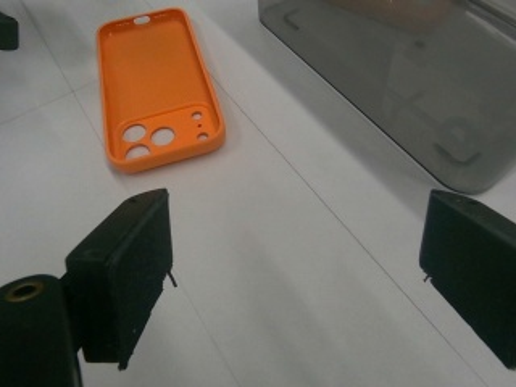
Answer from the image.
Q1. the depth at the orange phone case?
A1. About 25.1 centimeters

